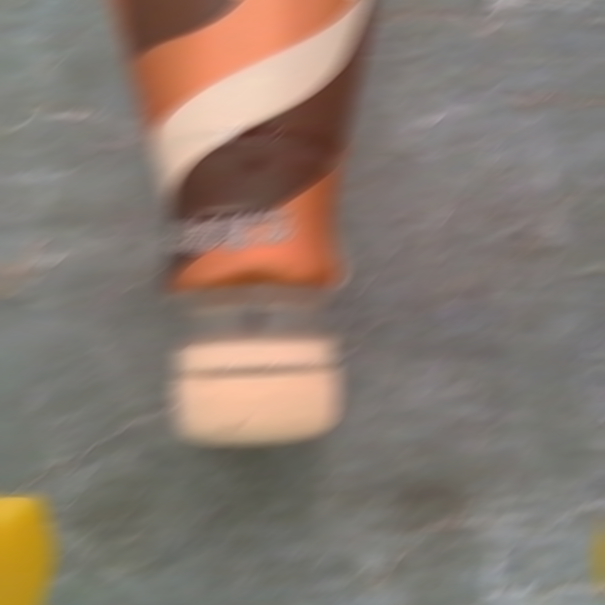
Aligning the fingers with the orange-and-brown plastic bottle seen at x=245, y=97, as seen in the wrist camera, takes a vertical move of 0.057 m up.
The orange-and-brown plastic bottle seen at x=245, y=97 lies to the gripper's left.
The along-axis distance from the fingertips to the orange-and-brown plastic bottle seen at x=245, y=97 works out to 0.044 m.
